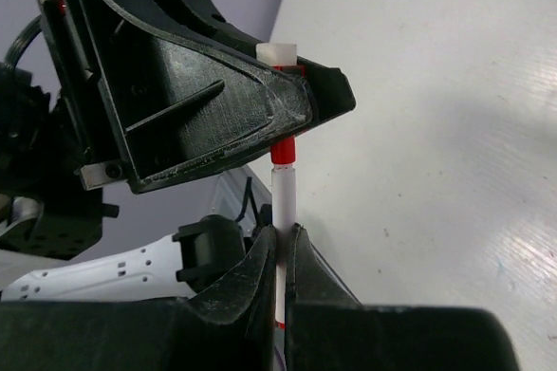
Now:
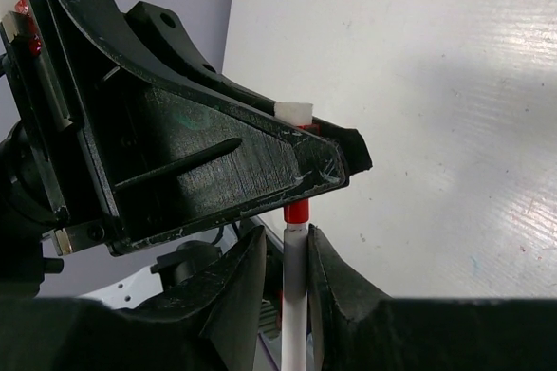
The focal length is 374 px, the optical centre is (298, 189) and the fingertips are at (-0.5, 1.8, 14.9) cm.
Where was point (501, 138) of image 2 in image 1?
[542, 145]
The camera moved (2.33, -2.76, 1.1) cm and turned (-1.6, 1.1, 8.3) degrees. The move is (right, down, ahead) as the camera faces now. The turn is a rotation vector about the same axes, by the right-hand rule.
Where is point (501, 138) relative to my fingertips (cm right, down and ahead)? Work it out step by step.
Match in image 1: (542, 145)
Lens distortion: small
Corrected for the turn = (542, 145) rotated by (1.6, -1.1, -8.3) degrees = (524, 101)
Shift in y = 101 - 138 = -37 px
Pixels from centre = 101 - 189 = -88 px
Depth = (focal length * move down - pixels from centre * move ahead) / shift = (374 * (-2.76) - (-88) * 1.1) / (-37) = (-1032.24 - (-96.8)) / (-37) = -935.44 / (-37) = 25.3 cm
Right of the camera = (x - centre x) * depth / focal length = (501 - 298) * 25.3 / 374 = 13.7 cm
Down from the camera = (y - centre y) * depth / focal length = (138 - 189) * 25.3 / 374 = -3.4 cm
Offset = (right, down, depth) - fingertips = (13.7, -3.4, 25.3) - (-0.5, 1.8, 14.9) = (14.2, -5.2, 10.4) cm
Between the fingers? no
